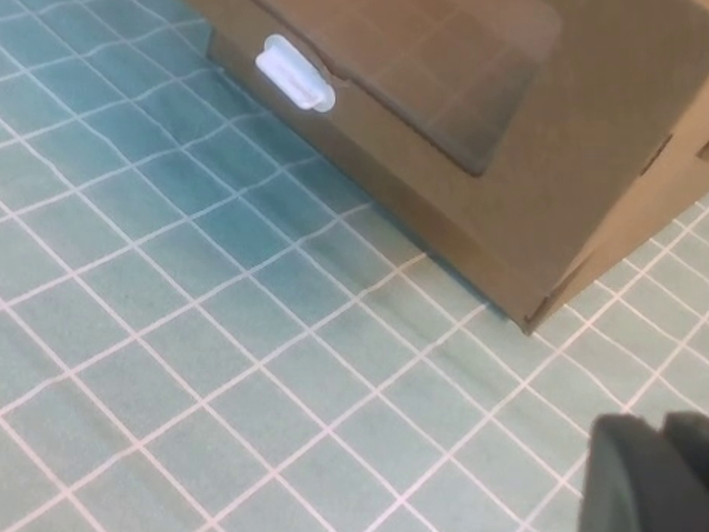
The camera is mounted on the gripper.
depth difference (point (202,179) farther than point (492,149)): 19.2 centimeters
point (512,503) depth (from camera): 44.9 centimeters
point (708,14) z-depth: 26.1 centimeters
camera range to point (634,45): 27.9 centimeters
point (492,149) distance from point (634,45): 7.6 centimeters
